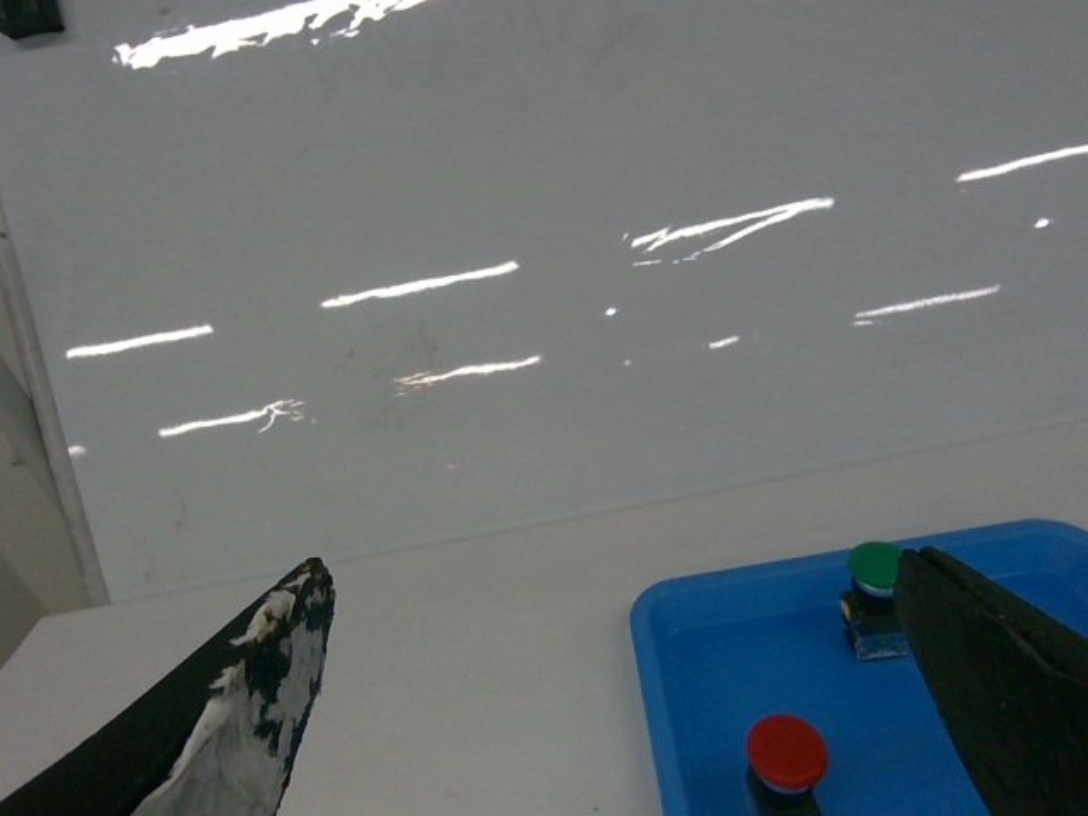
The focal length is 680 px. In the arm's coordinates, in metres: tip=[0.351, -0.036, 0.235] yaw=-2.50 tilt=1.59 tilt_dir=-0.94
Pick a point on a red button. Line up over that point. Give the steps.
Red button: at (787, 752)
Going straight down, the gripper lands: below the image
Offset right in the image ≈ 0.063 m
Offset up in the image ≈ 0.131 m
Image right, in the arm's axes = (cos(yaw), sin(yaw)) = (cos(-2.50), sin(-2.50)) = (-0.801, -0.598)
Image up, in the arm's axes = (-sin(yaw), cos(yaw)) = (0.598, -0.801)
Move = offset right × image right + offset up × image up = 0.063 × (-0.801, -0.598) + 0.131 × (0.598, -0.801) = (0.028, -0.143) m
Target = tip + move = (0.351, -0.036) + (0.028, -0.143) = (0.379, -0.179) m
Length of the move = √(0.028² + (-0.143)²) = 0.146 m
Lined up already (within 0.02 m)? 0.146 ≥ 0.02, so no
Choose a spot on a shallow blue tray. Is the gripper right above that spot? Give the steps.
Shallow blue tray: at (738, 646)
Going straight down, the gripper lands: below the image
Offset right in the image ≈ 0.065 m
Offset up in the image ≈ 0.260 m
Image right, in the arm's axes = (cos(yaw), sin(yaw)) = (cos(-2.50), sin(-2.50)) = (-0.801, -0.598)
Image up, in the arm's axes = (-sin(yaw), cos(yaw)) = (0.598, -0.801)
Move = offset right × image right + offset up × image up = 0.065 × (-0.801, -0.598) + 0.260 × (0.598, -0.801) = (0.103, -0.247) m
Target = tip + move = (0.351, -0.036) + (0.103, -0.247) = (0.454, -0.283) m
Length of the move = √(0.103² + (-0.247)²) = 0.268 m
Lined up (within 0.02 m)? 0.268 ≥ 0.02, so no
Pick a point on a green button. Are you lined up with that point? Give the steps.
Green button: at (874, 560)
Going straight down, the gripper lands: below the image
Offset right in the image ≈ 0.151 m
Offset up in the image ≈ 0.249 m
Image right, in the arm's axes = (cos(yaw), sin(yaw)) = (cos(-2.50), sin(-2.50)) = (-0.801, -0.598)
Image up, in the arm's axes = (-sin(yaw), cos(yaw)) = (0.598, -0.801)
Move = offset right × image right + offset up × image up = 0.151 × (-0.801, -0.598) + 0.249 × (0.598, -0.801) = (0.028, -0.290) m
Target = tip + move = (0.351, -0.036) + (0.028, -0.290) = (0.379, -0.326) m
Length of the move = √(0.028² + (-0.290)²) = 0.291 m
Lined up (within 0.02 m)? 0.291 ≥ 0.02, so no
